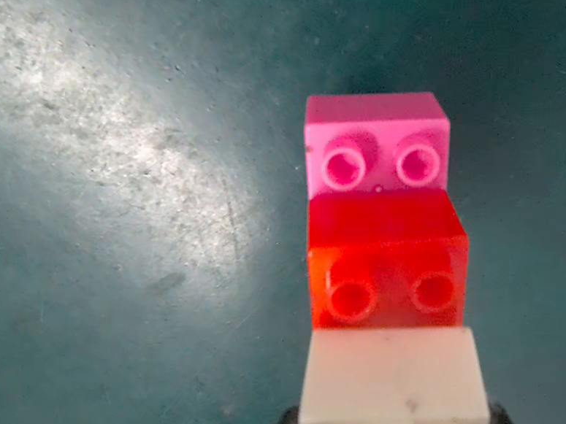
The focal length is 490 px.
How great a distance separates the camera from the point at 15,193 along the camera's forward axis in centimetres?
23.0

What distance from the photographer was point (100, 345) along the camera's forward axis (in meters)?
0.27

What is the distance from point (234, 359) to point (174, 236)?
0.07 m

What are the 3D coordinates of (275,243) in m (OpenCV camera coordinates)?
(-0.001, 0.013, 0.235)

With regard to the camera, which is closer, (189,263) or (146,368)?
(189,263)

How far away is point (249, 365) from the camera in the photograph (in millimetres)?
269

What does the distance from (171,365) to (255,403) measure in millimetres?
49

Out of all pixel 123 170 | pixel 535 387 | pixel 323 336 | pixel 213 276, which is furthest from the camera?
pixel 535 387

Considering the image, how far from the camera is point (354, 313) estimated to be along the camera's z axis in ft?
0.34

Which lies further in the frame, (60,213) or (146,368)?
(146,368)

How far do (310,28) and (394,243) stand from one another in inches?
4.60

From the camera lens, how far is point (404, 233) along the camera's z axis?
103 mm

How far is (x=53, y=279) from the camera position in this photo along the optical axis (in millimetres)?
249

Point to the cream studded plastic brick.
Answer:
(394, 397)

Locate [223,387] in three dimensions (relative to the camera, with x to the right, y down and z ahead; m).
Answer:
(-0.027, 0.084, 0.276)

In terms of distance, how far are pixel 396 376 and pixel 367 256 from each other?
0.074ft

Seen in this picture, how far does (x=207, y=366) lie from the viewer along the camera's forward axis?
269mm

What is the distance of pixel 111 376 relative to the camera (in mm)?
274
